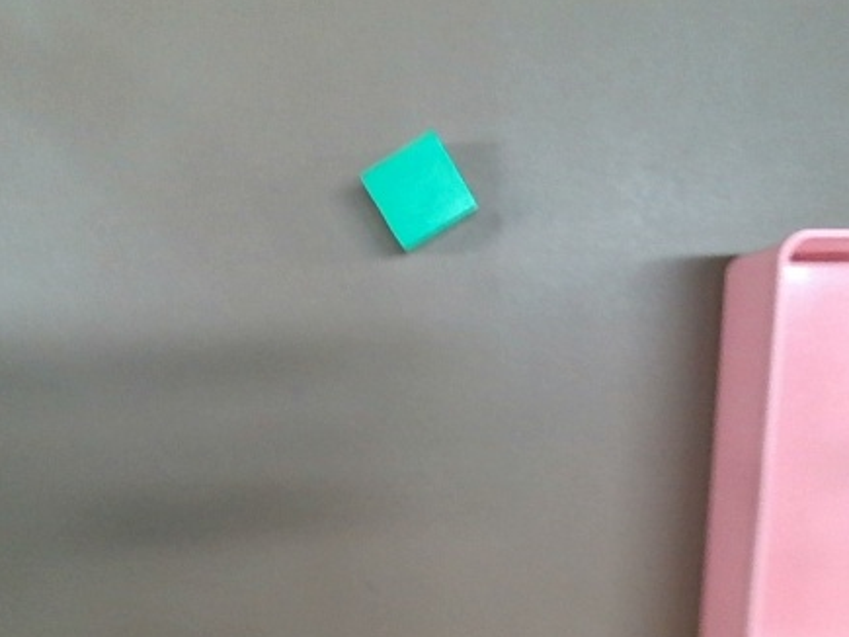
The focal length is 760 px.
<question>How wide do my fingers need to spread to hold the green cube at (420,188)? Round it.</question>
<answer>Best guess: 0.05 metres.</answer>
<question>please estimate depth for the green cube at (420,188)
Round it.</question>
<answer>Roughly 0.42 metres from the viewpoint.</answer>
